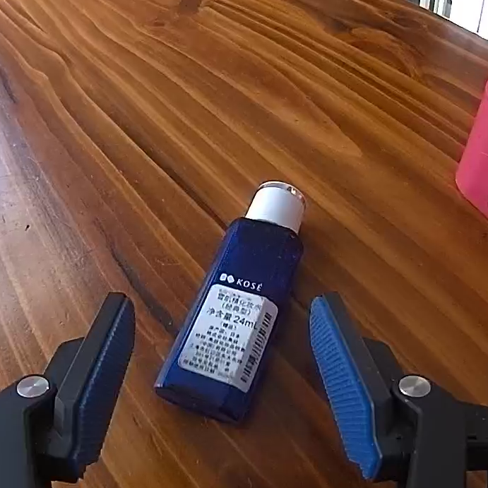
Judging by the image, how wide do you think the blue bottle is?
About 27 mm across.
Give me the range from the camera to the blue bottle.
I'd say 121 mm.
